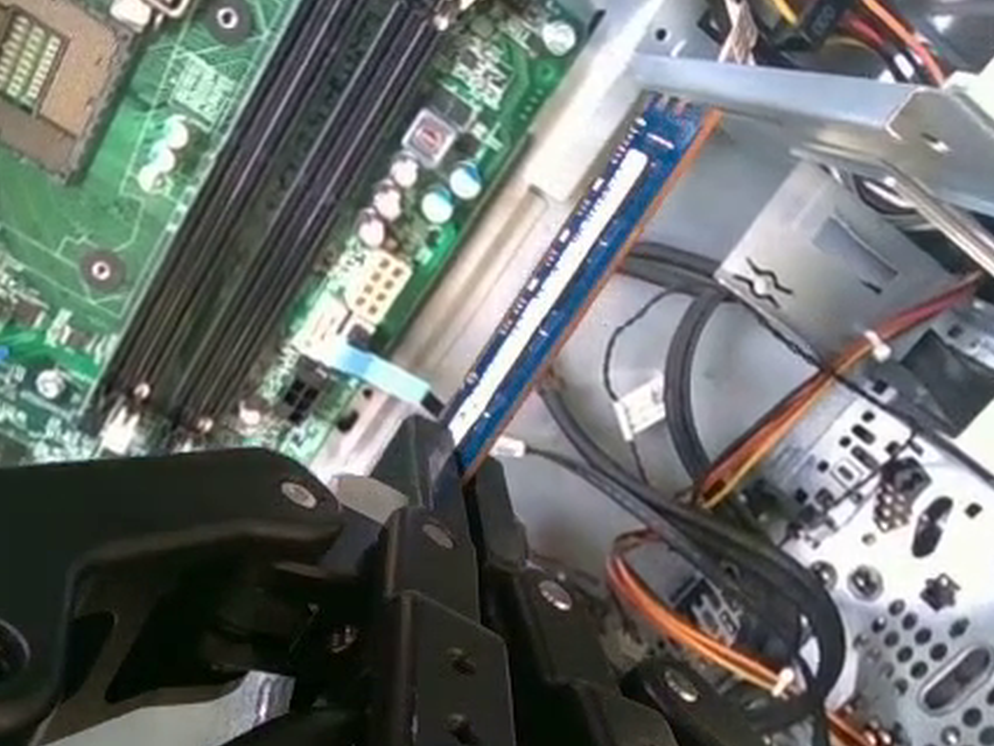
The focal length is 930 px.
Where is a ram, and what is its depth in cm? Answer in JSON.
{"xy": [572, 276], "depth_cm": 14.5}
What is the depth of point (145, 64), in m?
0.236
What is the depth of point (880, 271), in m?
0.234
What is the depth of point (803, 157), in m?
0.215
